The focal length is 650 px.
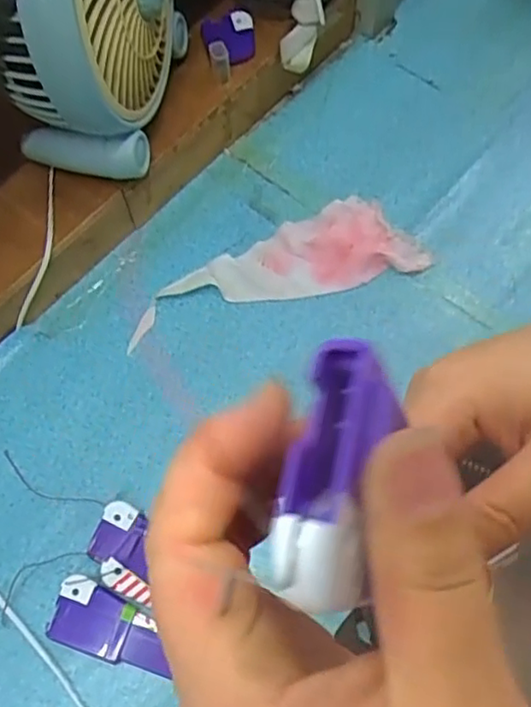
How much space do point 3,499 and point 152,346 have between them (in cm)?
19.0

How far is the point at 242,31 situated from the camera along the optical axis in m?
0.692

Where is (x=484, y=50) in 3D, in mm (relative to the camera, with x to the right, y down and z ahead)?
(245, -340, 764)

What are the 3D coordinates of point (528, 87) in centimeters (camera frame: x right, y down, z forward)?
(28.3, -28.6, 73.3)

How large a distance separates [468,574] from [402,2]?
82.9 cm

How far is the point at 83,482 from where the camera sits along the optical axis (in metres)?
0.553

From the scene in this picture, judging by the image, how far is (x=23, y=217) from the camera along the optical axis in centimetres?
59.5

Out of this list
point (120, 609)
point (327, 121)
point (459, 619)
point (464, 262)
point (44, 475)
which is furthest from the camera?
point (327, 121)

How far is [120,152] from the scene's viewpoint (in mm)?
578

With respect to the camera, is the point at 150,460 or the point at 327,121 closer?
the point at 150,460

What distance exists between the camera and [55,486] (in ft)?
1.814

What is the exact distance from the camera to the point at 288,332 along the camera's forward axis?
61.1 cm

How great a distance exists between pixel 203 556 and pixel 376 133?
674mm

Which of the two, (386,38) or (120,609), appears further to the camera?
(386,38)

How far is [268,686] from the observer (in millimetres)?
114

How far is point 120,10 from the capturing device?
504mm

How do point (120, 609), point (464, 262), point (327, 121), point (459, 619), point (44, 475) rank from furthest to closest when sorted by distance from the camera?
1. point (327, 121)
2. point (464, 262)
3. point (44, 475)
4. point (120, 609)
5. point (459, 619)

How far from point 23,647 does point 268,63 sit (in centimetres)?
59.6

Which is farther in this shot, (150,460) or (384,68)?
(384,68)

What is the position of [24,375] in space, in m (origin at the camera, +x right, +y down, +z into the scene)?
(-0.224, 0.021, 0.591)

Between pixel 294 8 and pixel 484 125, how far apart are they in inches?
9.09

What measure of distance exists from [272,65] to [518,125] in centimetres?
26.8

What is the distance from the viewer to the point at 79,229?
1.922 feet
